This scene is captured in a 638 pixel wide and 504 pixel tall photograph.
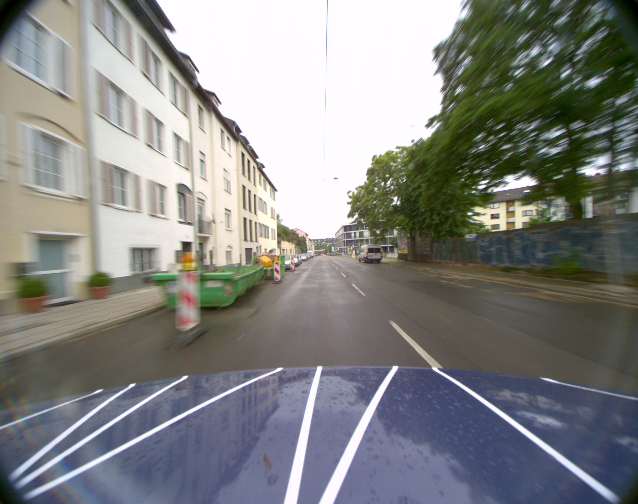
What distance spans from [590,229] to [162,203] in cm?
1886

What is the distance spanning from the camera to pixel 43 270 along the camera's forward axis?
21.9ft

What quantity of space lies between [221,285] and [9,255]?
5440 mm

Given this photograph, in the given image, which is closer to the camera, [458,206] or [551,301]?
[551,301]

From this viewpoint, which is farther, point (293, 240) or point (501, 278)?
point (293, 240)

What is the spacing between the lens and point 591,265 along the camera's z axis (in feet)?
28.1

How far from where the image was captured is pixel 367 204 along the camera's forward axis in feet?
74.2

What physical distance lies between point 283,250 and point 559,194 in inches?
1672

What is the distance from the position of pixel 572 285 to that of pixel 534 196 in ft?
12.5

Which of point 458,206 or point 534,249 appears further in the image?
point 458,206

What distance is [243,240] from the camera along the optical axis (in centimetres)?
2179

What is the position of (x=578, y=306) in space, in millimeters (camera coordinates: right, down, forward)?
(7525, 1510, 6524)

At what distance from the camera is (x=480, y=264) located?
14.6 meters

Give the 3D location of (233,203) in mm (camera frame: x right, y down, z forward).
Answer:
(-7831, -4570, 20193)

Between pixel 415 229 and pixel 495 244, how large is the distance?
8.75 metres

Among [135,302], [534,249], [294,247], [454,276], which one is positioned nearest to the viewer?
[135,302]

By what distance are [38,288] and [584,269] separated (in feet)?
59.0

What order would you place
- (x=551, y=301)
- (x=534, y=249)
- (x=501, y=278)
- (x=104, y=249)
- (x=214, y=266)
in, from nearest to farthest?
1. (x=551, y=301)
2. (x=104, y=249)
3. (x=534, y=249)
4. (x=501, y=278)
5. (x=214, y=266)

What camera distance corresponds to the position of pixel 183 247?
13487mm

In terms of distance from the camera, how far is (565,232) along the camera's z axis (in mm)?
9389

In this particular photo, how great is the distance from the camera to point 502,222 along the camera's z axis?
188ft

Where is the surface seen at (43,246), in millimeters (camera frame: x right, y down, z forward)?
(-8272, -246, 6687)

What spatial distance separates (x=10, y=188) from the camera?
5787mm
